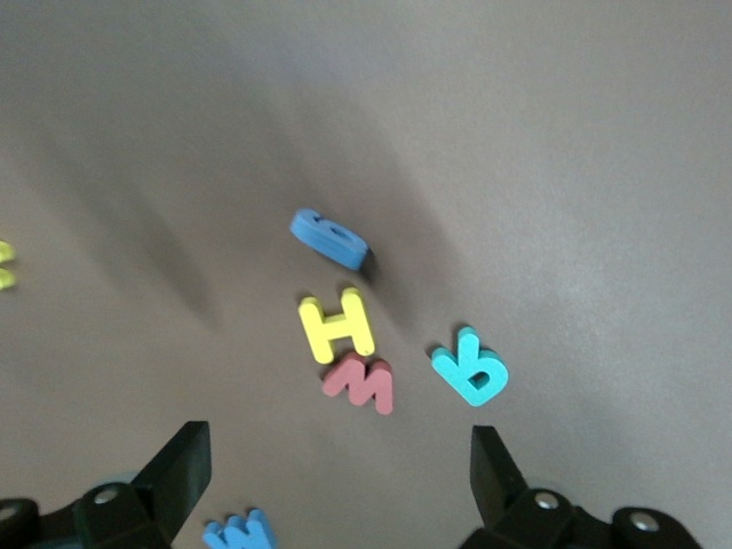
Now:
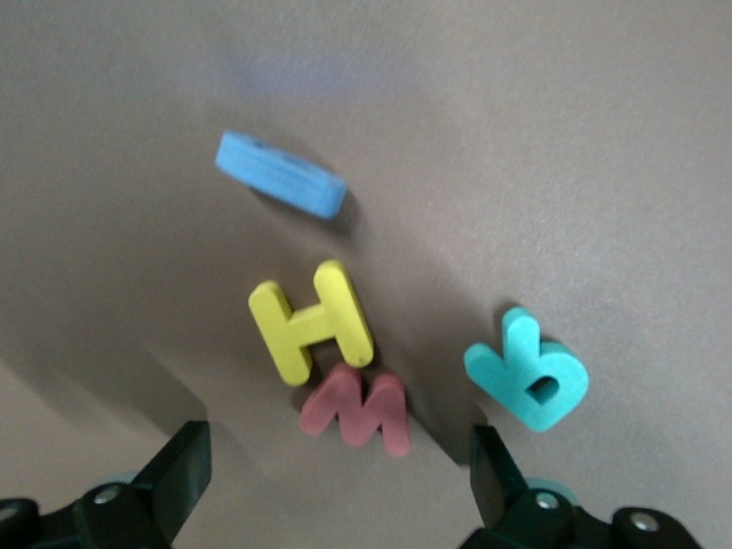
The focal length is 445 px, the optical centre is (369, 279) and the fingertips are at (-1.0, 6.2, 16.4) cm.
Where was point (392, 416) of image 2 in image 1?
[382, 388]
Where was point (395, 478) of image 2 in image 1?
[381, 428]
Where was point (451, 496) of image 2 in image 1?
[417, 445]
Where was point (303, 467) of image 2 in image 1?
[321, 417]
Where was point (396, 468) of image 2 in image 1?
[382, 422]
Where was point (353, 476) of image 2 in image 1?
[354, 425]
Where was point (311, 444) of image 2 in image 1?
[328, 402]
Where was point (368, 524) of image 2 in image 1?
[361, 458]
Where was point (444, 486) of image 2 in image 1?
[413, 437]
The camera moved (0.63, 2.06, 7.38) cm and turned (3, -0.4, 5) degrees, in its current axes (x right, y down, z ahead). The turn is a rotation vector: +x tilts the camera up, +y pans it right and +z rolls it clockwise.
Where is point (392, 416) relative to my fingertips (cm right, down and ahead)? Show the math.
Match in image 1: (382, 388)
Lens distortion: small
With the camera's turn undone = (382, 388) rotated by (-3, 0.4, -5) degrees = (396, 411)
Disparity in y = 411 - 416 = -5 px, too small to triangulate
Depth by eye ≈ 13.2 cm
Right of the camera = (x - centre x) * depth / focal length = (392 - 369) * 13.2 / 445 = 0.7 cm
Down from the camera = (y - centre y) * depth / focal length = (416 - 279) * 13.2 / 445 = 4.1 cm
From the fingertips = (right, down, depth) - fingertips = (0.7, 4.1, 13.2) - (-1.0, 6.2, 16.4) = (1.7, -2.1, -3.2) cm
Between the fingers? no
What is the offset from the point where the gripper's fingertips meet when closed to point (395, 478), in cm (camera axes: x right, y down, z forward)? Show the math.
Match in image 1: (381, 428)
Lens distortion: small
With the camera's turn undone = (381, 428) rotated by (-3, 0.4, -5) degrees = (399, 453)
Disparity in y = 453 - 478 = -25 px
Pixels from centre = 453 - 279 = 174 px
Depth = (focal length * move down - pixels from centre * move ahead) / disparity = (445 * 2.06 - 174 * 7.38) / (-25) = (916.7 - 1284.12) / (-25) = -367.42 / (-25) = 14.7 cm
Right of the camera = (x - centre x) * depth / focal length = (395 - 369) * 14.7 / 445 = 0.9 cm
Down from the camera = (y - centre y) * depth / focal length = (478 - 279) * 14.7 / 445 = 6.6 cm
From the fingertips = (right, down, depth) - fingertips = (0.9, 6.6, 14.7) - (-1.0, 6.2, 16.4) = (1.9, 0.4, -1.7) cm
Between the fingers? yes
